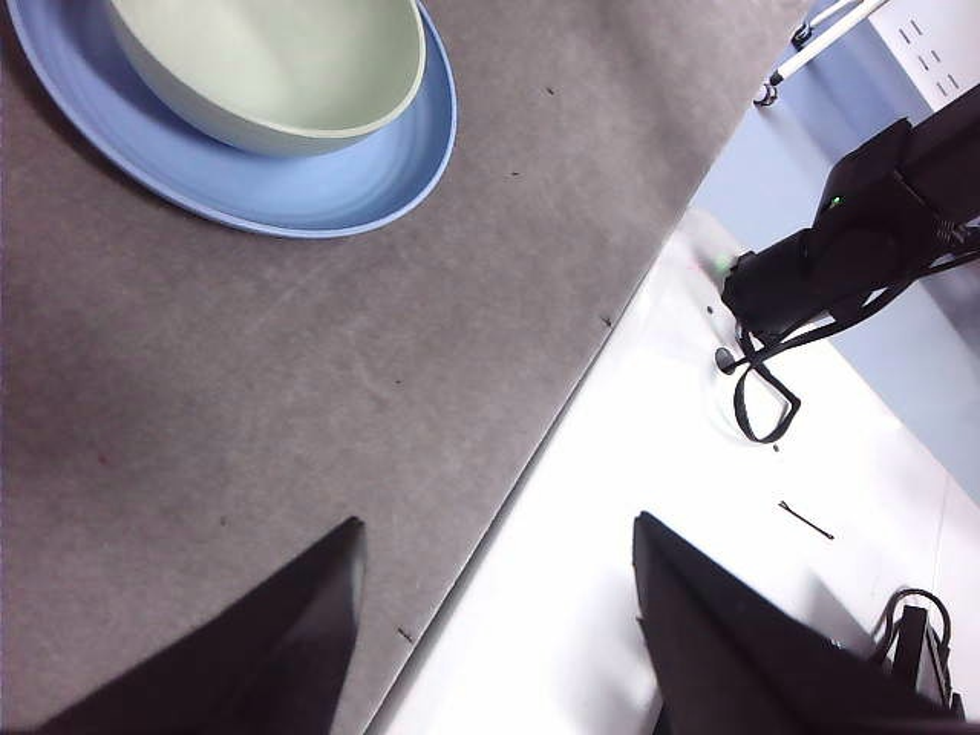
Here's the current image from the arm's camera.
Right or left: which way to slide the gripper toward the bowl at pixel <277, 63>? Left.
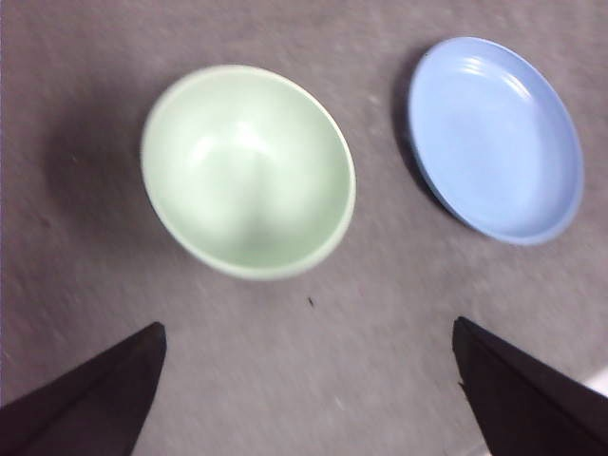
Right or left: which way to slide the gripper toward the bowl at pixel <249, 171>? Left.
